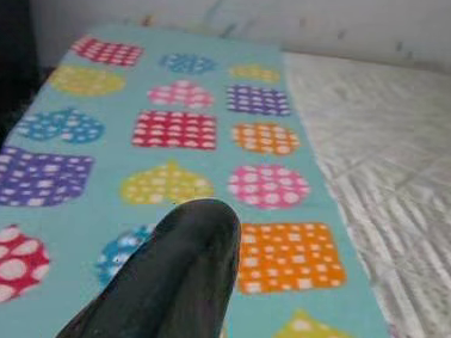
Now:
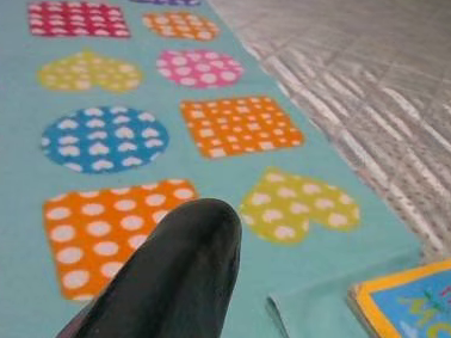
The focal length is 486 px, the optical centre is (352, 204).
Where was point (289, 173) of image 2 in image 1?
[317, 321]
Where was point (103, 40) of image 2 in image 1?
[189, 151]
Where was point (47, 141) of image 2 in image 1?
[103, 258]
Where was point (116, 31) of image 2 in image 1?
[204, 143]
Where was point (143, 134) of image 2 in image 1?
hidden
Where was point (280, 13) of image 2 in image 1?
[366, 126]
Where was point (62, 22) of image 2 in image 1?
[161, 132]
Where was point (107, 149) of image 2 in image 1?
hidden
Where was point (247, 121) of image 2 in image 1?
[294, 251]
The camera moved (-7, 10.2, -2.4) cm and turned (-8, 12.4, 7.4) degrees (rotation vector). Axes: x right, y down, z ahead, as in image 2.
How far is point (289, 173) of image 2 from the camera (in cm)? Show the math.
Match in image 1: (317, 321)
Lens distortion: small
With the camera's turn undone = (317, 321) rotated by (8, -12.4, -7.4) degrees = (222, 264)
Parallax in y = 264 - 173 = 91 px
Pixels from centre = 264 - 204 = 60 px
Depth = (focal length * move down - pixels from centre * move ahead) / parallax = (486 * 10.2 - 60 * (-2.4)) / 91 = (4957.2 - (-144)) / 91 = 5101.2 / 91 = 56.1 cm
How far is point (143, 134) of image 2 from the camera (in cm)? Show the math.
Match in image 1: hidden, so can't triangulate
Depth: about 56.4 cm
